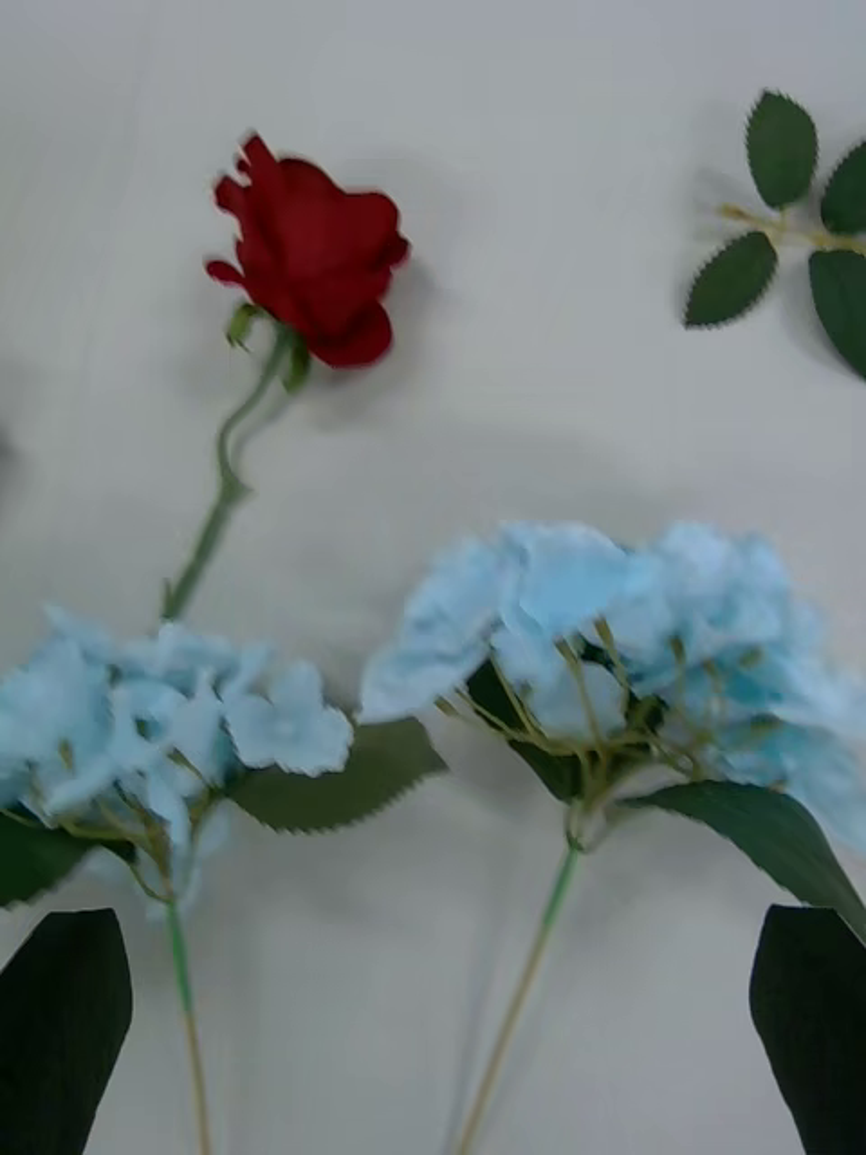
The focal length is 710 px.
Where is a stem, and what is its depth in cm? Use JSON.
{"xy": [569, 859], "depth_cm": 28.6}
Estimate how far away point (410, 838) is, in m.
0.302
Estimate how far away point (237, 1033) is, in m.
0.306
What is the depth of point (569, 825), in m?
0.287
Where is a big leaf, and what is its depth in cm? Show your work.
Position in the image: (377, 767)
Edge pixels: (253, 816), (430, 745)
Size in the image = √((430 - 253)² + (816 - 745)²) = 191 px
True size ≈ 8.6 cm
Depth = focal length · true size / size in the image = 710 · 8.6 / 191 = 32.0 cm
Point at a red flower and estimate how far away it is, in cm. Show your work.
Position in the image: (316, 258)
Edge pixels: (277, 319), (338, 186)
Size in the image = √((338 - 277)² + (319 - 186)²) = 146 px
True size ≈ 5.9 cm
Depth = focal length · true size / size in the image = 710 · 5.9 / 146 = 28.7 cm
